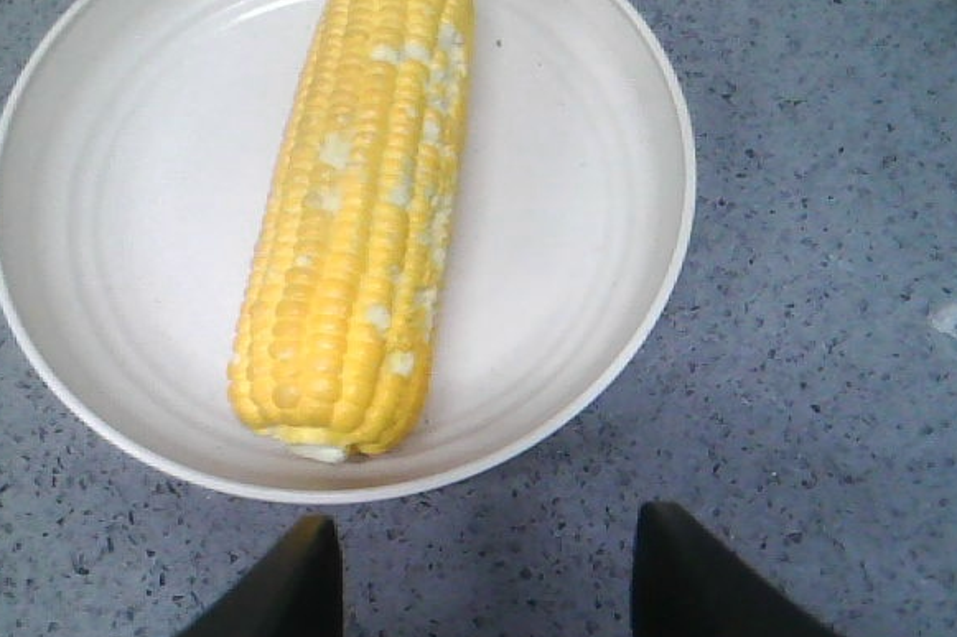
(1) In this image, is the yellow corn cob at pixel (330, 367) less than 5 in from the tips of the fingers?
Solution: yep
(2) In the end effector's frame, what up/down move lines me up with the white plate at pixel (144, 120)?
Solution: 1.9 in up
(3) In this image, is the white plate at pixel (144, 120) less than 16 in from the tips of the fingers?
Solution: yep
